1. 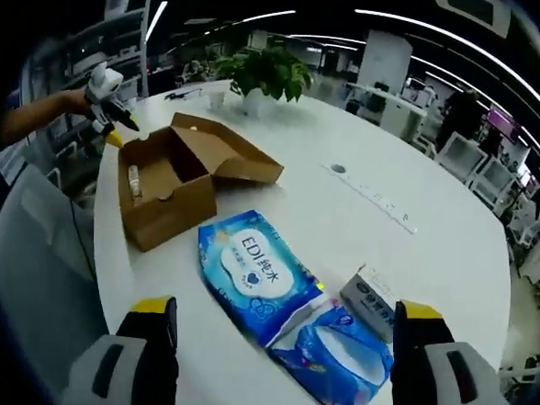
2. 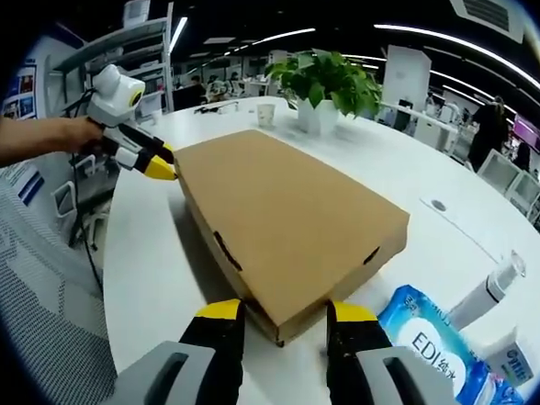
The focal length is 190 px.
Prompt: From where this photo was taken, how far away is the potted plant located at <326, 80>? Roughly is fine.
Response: 0.47 m

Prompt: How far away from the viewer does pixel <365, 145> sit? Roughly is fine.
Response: 0.56 m

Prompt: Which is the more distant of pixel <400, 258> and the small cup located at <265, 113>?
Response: The small cup located at <265, 113>

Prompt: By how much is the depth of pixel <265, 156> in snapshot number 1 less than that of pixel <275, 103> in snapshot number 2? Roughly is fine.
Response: 0.82 m

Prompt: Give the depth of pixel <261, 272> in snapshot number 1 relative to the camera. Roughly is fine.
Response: 0.23 m

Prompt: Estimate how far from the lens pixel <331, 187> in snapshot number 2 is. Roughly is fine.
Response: 0.17 m

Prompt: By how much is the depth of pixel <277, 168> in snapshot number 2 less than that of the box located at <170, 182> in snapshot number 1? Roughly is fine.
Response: 0.20 m

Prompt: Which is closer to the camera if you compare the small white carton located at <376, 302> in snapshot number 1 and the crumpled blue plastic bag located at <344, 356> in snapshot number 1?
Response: The crumpled blue plastic bag

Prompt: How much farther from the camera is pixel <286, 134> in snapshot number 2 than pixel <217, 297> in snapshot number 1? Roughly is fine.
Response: 0.37 m

